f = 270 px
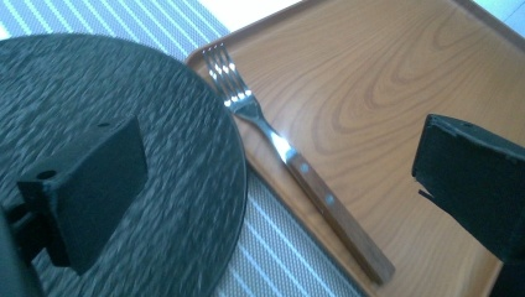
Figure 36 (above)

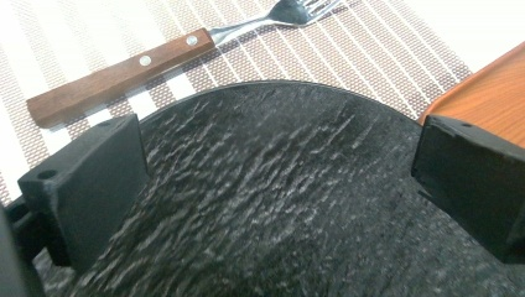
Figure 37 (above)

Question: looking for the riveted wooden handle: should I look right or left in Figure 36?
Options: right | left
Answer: right

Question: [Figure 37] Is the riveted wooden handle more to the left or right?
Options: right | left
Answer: left

